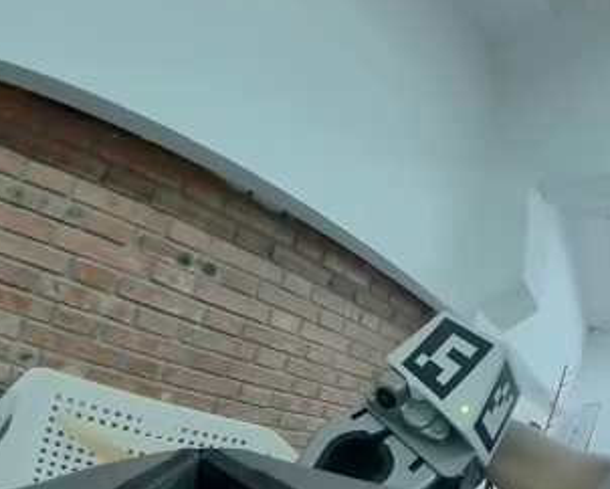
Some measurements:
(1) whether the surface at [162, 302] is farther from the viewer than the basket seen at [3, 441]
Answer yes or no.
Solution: Yes
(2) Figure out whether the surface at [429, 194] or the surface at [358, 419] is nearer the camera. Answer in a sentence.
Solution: When the surface at [358, 419] and the surface at [429, 194] are compared by distance to the camera, the closer is the surface at [358, 419].
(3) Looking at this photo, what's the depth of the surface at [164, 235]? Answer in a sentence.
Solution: Looking through the camera, the surface at [164, 235] is about 68.4 centimetres away.
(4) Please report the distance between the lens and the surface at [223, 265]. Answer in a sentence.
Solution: From where the picture was taken, the surface at [223, 265] is about 78.0 centimetres away.
